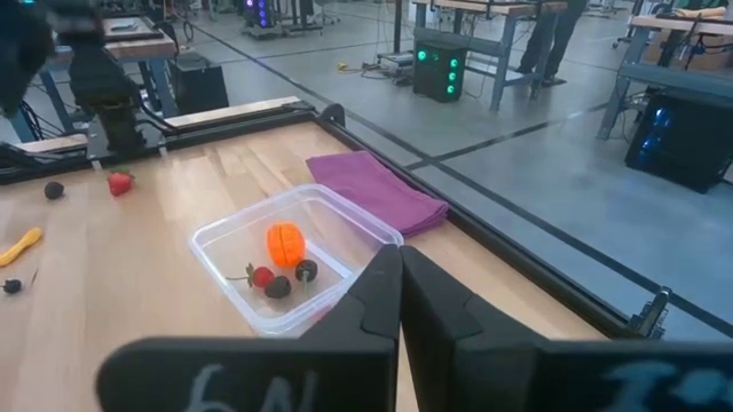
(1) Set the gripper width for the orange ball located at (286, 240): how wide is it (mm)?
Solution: Maybe 42 millimetres.
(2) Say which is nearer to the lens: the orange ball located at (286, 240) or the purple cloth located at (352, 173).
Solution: The orange ball is nearer the lens.
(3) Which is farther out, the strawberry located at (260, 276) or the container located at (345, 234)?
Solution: The container lies farther out.
